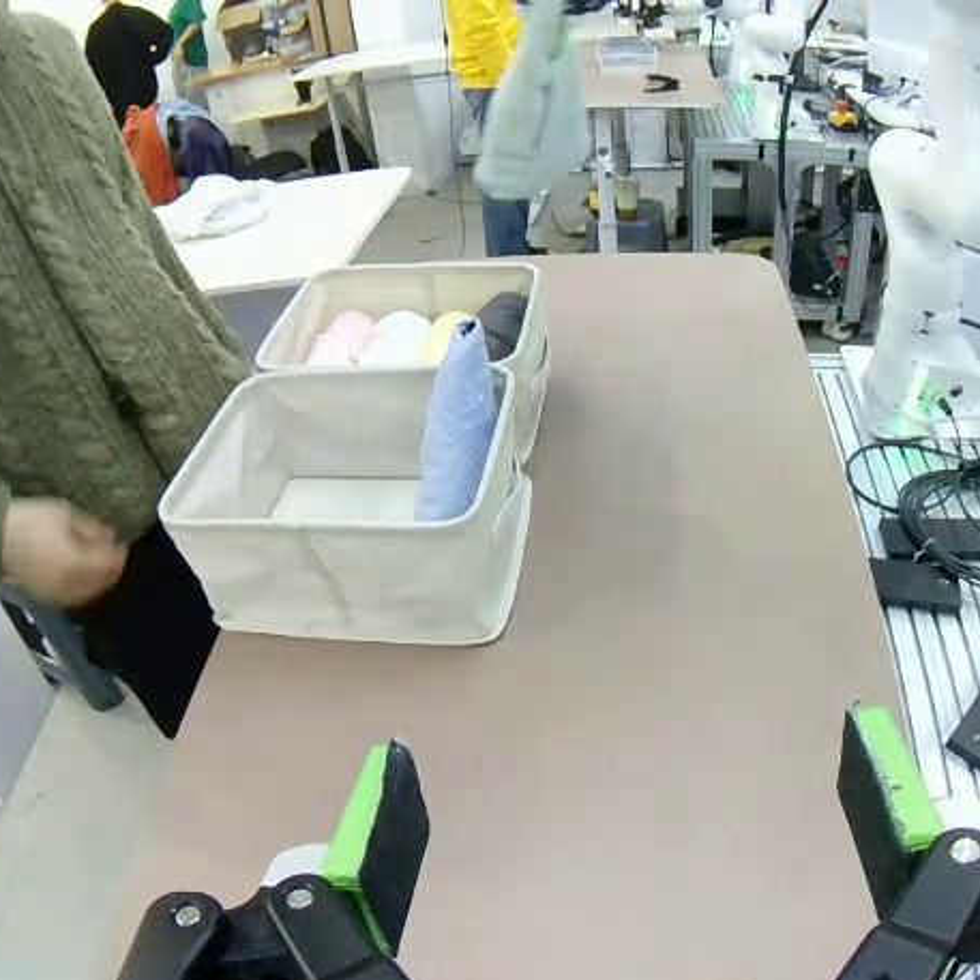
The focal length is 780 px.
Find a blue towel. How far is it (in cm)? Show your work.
Pixel: (462, 412)
Endpoints: (426, 416), (494, 429)
Span in the image = √((494 - 426)² + (429 - 416)²) = 69 px
Real span ≈ 5.9 cm
Depth = focal length · real span / span in the image = 780 · 5.9 / 69 = 66.7 cm
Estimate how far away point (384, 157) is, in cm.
373.7
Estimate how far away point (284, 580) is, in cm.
61.9
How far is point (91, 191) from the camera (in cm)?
62.1
